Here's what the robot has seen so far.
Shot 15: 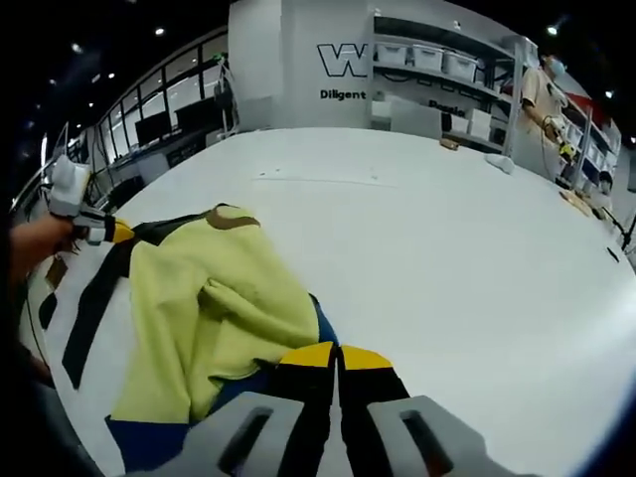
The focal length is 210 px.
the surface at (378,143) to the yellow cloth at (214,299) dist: 0.64 m
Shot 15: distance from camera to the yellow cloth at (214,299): 0.14 m
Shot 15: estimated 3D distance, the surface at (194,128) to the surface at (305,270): 2.75 m
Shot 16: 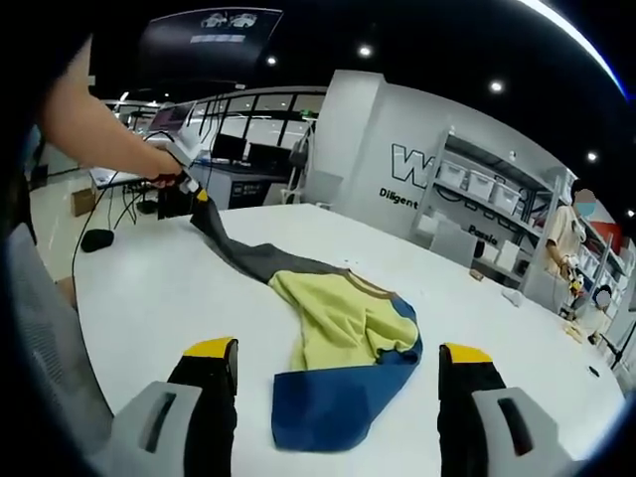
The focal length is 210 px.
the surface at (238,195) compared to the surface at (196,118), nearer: the surface at (238,195)
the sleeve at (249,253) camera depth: 0.44 m
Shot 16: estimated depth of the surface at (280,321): 0.29 m
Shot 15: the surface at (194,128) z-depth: 1.84 m
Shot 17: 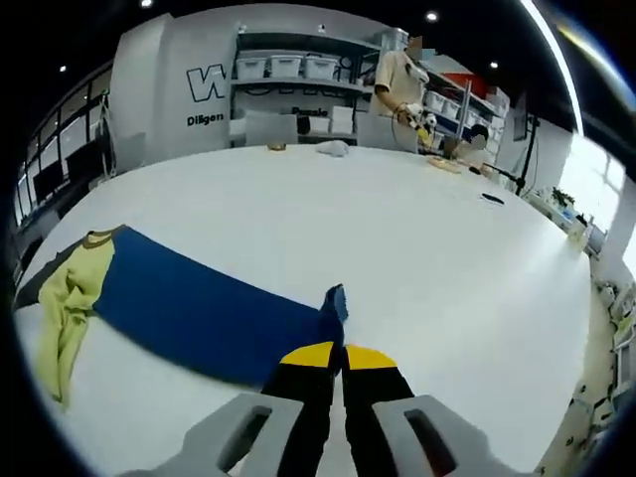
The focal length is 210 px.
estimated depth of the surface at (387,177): 0.56 m
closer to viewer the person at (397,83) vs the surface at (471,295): the surface at (471,295)
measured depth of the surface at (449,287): 0.23 m
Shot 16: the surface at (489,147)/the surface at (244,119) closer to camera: the surface at (489,147)
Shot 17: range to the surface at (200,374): 0.12 m
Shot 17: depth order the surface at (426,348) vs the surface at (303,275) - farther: the surface at (303,275)
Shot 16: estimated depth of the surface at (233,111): 3.77 m
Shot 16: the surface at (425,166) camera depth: 2.32 m
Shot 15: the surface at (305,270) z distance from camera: 0.21 m
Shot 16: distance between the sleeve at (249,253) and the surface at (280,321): 0.21 m
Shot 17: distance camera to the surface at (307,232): 0.29 m
